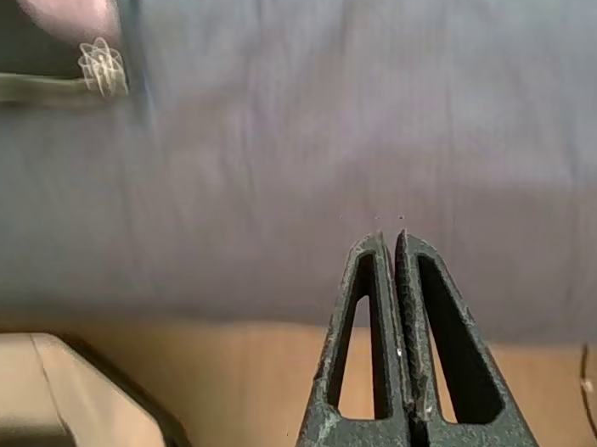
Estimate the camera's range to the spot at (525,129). 30.5 cm.
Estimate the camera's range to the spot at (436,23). 31.9 cm.
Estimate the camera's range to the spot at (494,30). 31.7 cm.
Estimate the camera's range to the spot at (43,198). 30.7 cm.
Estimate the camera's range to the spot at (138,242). 31.0 cm.
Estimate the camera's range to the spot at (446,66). 31.4 cm.
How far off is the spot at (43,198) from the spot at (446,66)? 23.4 cm.
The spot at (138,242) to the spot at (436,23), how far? 21.0 cm.
